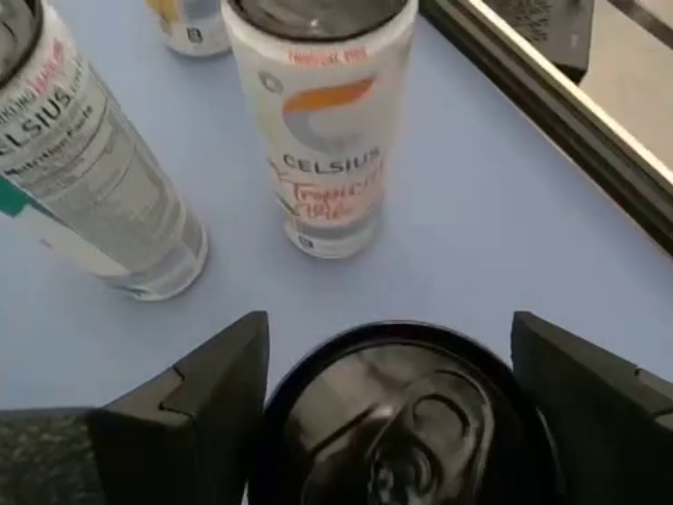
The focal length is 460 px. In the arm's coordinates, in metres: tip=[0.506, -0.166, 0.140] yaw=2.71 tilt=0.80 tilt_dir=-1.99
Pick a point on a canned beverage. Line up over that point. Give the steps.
Canned beverage: at (13, 124)
Going straight down, the gripper lands at: (375, 402)
Gap right in the picture ≈ -0.096 m
Gap up in the picture ≈ 0.048 m
Picture right, in the arm's axes = (cos(yaw), sin(yaw)) = (cos(2.71), sin(2.71)) = (-0.908, 0.418)
Picture up, in the arm's axes = (-sin(yaw), cos(yaw)) = (-0.418, -0.908)
Move = gap right × picture right + gap up × picture up = -0.096 × (-0.908, 0.418) + 0.048 × (-0.418, -0.908) = (0.067, -0.084) m
Target = tip + move = (0.506, -0.166) + (0.067, -0.084) = (0.573, -0.250) m
Length of the move = √(0.067² + (-0.084)²) = 0.107 m
Lined up already (within 0.02 m)? 0.107 ≥ 0.02, so no
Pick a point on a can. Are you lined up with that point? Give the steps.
Can: at (191, 21)
Going straight down, the gripper lands at: (375, 402)
Gap right in the picture ≈ -0.111 m
Gap up in the picture ≈ 0.217 m
Picture right, in the arm's axes = (cos(yaw), sin(yaw)) = (cos(2.71), sin(2.71)) = (-0.908, 0.418)
Picture up, in the arm's axes = (-sin(yaw), cos(yaw)) = (-0.418, -0.908)
Move = gap right × picture right + gap up × picture up = -0.111 × (-0.908, 0.418) + 0.217 × (-0.418, -0.908) = (0.010, -0.243) m
Target = tip + move = (0.506, -0.166) + (0.010, -0.243) = (0.516, -0.409) m
Length of the move = √(0.010² + (-0.243)²) = 0.243 m
Lined up (within 0.02 m)? 0.243 ≥ 0.02, so no
